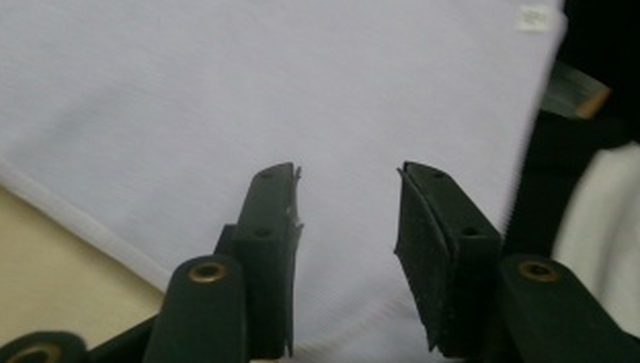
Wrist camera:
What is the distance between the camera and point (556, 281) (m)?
0.07
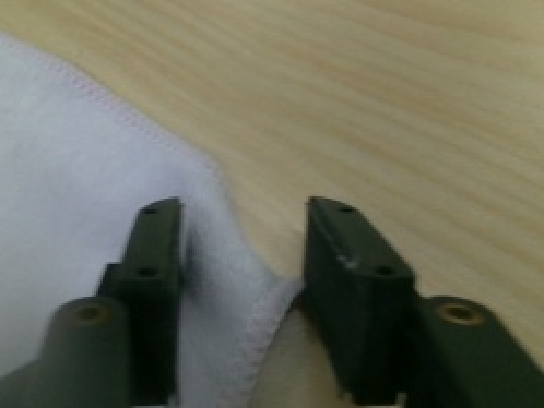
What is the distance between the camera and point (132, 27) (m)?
0.15
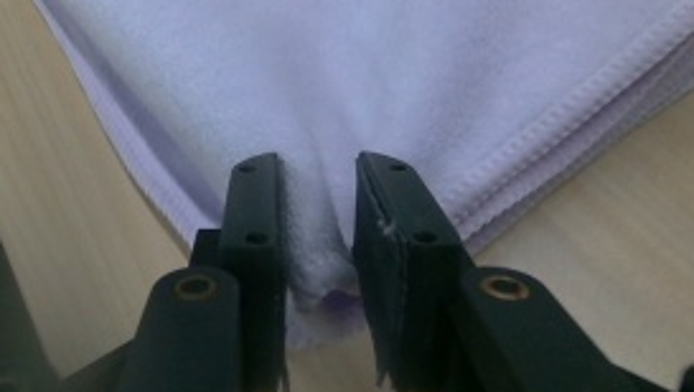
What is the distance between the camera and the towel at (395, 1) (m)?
0.15
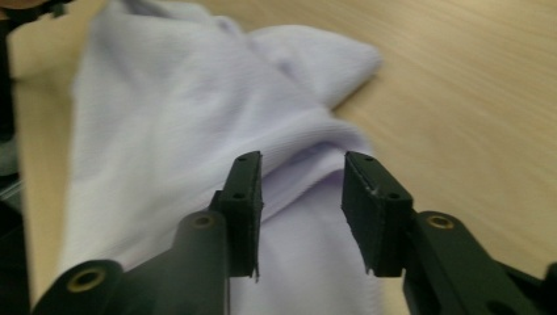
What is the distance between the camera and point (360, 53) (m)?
0.21
